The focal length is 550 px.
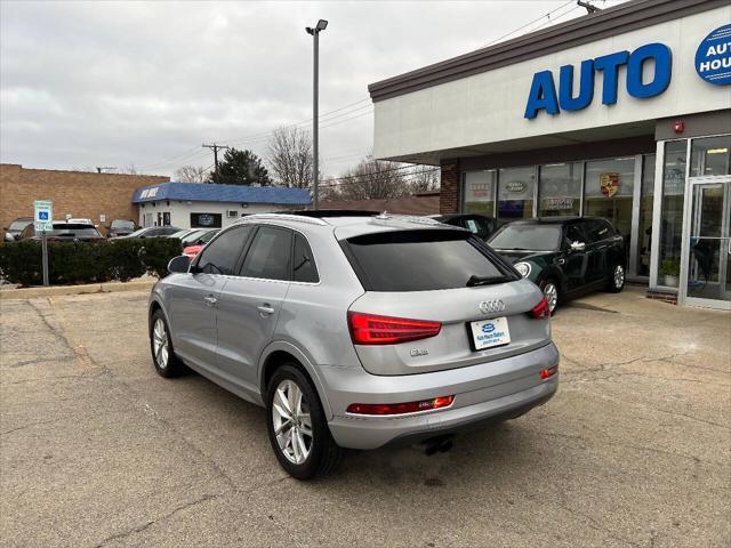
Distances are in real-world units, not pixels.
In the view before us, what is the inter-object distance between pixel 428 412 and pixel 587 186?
11913 mm

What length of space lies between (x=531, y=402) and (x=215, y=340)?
2380 millimetres

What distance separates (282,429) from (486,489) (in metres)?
1.30

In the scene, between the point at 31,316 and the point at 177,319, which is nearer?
the point at 177,319

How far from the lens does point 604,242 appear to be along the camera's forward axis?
10.4 meters

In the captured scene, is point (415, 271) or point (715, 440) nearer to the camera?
point (415, 271)

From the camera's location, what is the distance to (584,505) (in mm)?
3129

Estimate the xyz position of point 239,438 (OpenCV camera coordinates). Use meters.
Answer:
(-0.92, 1.21, 4.06)

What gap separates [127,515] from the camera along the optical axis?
10.0 feet

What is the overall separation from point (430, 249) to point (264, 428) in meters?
1.92

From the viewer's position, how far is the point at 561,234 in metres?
9.27

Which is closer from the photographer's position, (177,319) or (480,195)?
(177,319)

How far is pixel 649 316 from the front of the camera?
8.71 m

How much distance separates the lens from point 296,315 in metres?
3.34

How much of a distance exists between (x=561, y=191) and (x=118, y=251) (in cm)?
1086

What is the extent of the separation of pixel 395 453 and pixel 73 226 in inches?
758

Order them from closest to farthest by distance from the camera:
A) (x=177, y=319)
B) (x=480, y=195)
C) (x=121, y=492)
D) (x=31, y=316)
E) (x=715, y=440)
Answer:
(x=121, y=492) → (x=715, y=440) → (x=177, y=319) → (x=31, y=316) → (x=480, y=195)

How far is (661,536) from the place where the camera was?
2838mm

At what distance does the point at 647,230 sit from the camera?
12.2 meters

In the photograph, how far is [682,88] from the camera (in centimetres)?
961

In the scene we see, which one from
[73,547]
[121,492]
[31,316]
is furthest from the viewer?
[31,316]

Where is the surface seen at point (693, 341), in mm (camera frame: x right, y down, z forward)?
(4203, 870, 7090)

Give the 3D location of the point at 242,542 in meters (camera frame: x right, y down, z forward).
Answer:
(-0.62, 1.35, 2.79)
